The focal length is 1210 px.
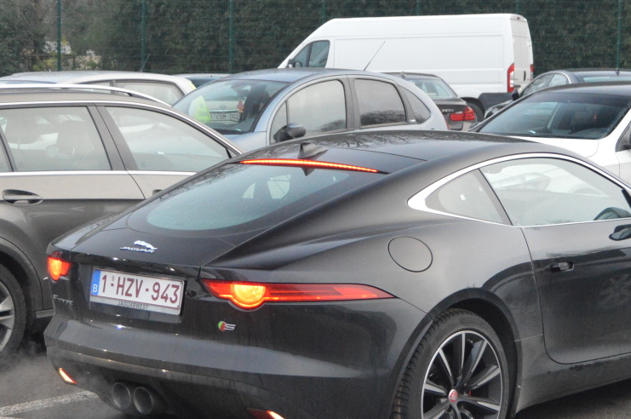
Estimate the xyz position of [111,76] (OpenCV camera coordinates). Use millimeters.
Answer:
(-2164, -1415, 13135)

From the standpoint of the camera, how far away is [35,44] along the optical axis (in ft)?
96.1

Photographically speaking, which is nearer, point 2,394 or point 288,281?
point 288,281

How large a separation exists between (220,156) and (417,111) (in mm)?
4400

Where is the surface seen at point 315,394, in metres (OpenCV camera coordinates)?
(0.00, 0.70, 4.57)

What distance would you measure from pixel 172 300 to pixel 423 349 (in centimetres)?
101

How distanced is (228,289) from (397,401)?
2.59ft

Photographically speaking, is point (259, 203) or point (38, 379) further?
point (38, 379)

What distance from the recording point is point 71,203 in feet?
23.5

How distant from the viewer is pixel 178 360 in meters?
4.70

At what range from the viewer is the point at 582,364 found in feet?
18.1

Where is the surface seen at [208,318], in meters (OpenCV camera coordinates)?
(-0.41, 0.42, 4.67)

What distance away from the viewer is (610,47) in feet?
91.0

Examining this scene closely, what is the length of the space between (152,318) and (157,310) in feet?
0.14

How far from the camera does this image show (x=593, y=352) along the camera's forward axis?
558cm

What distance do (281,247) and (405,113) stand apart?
24.2ft

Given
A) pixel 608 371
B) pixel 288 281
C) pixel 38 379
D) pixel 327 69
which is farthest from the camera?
pixel 327 69

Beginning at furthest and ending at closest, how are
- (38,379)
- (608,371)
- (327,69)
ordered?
1. (327,69)
2. (38,379)
3. (608,371)

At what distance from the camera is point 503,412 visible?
5101mm

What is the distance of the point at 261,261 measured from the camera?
465 centimetres

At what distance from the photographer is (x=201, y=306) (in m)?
4.69

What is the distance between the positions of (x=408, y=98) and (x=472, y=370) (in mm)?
7326

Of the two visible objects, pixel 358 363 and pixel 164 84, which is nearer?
pixel 358 363
